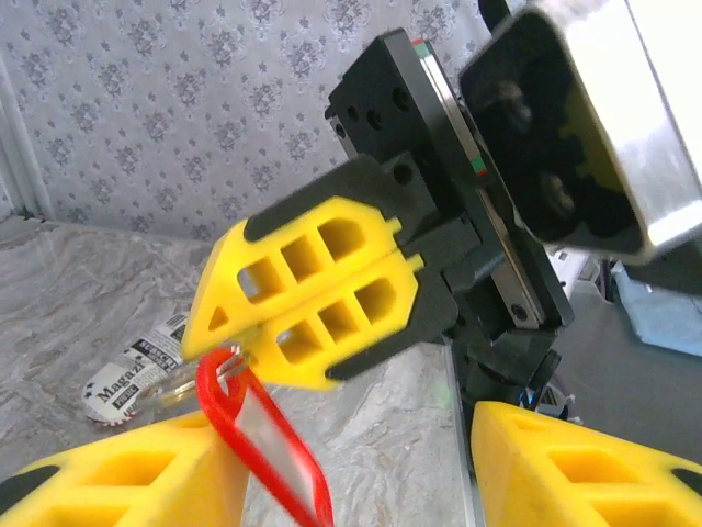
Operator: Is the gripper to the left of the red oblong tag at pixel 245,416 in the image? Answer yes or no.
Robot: no
